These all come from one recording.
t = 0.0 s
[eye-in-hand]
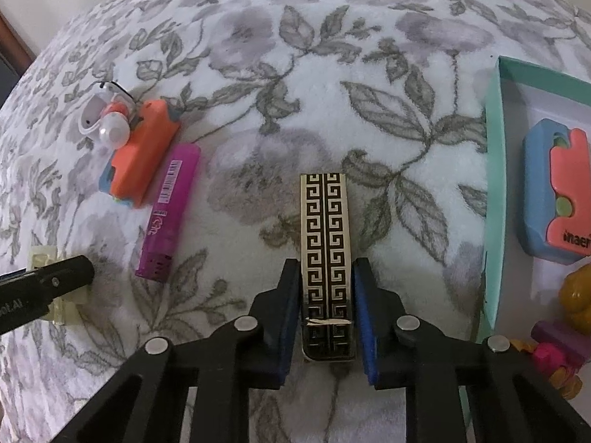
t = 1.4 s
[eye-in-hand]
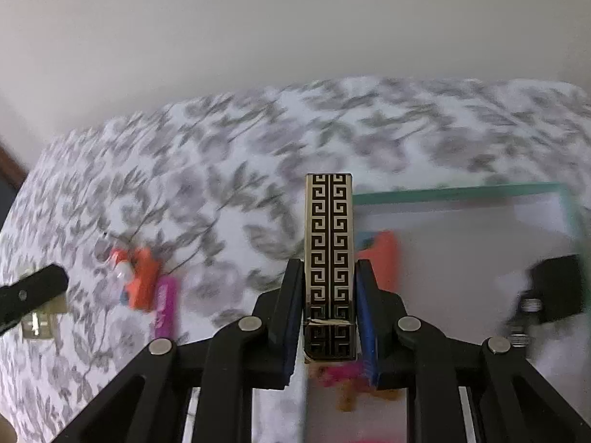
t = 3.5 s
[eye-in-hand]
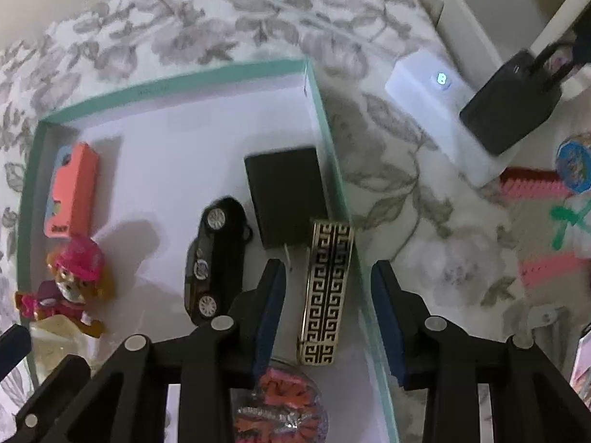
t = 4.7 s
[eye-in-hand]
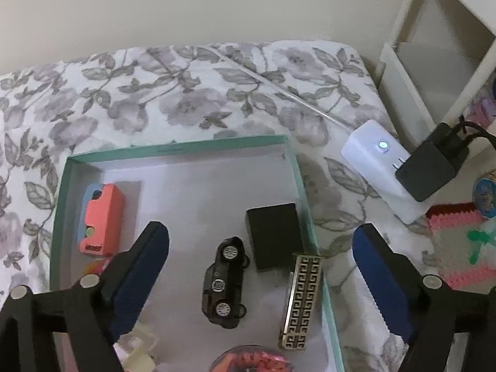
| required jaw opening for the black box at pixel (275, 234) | 42 millimetres |
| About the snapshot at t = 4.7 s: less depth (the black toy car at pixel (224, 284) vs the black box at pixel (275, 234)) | The black toy car |
